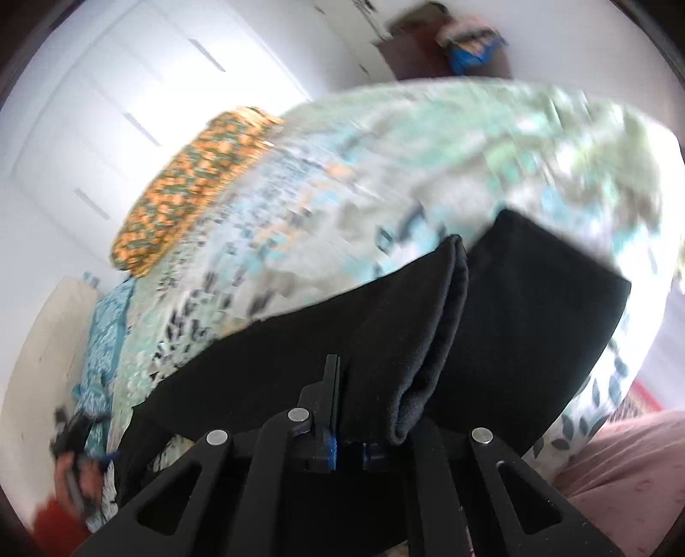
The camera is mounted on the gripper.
**Question:** Estimate the camera's range to the spot at pixel (354, 93). Use a full sentence.
**Answer:** From the viewpoint of this photo, the spot at pixel (354, 93) is 70.5 centimeters away.

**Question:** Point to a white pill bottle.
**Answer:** I don't see a white pill bottle.

